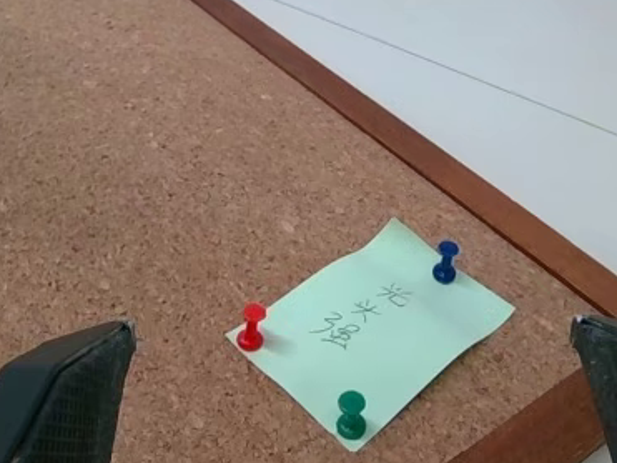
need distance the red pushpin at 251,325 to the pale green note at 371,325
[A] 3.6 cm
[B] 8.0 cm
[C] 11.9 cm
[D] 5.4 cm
[A]
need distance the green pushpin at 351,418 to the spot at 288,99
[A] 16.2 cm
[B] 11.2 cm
[A]
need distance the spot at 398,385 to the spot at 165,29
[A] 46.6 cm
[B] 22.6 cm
[B]
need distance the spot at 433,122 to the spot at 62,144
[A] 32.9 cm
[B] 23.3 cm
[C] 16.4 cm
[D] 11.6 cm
[C]
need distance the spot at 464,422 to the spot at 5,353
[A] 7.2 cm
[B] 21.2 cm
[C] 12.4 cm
[C]
